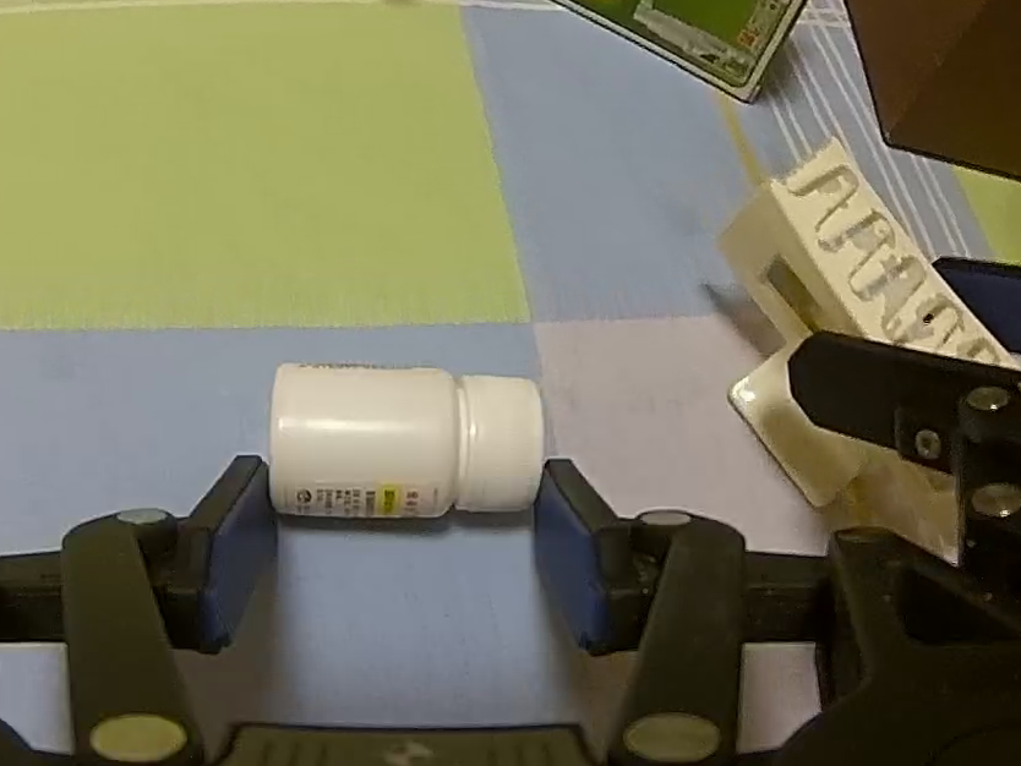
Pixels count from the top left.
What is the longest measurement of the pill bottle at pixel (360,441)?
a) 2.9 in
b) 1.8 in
b)
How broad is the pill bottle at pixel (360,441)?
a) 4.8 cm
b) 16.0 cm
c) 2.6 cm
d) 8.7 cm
c)
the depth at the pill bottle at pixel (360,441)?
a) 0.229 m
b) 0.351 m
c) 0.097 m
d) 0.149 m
d)
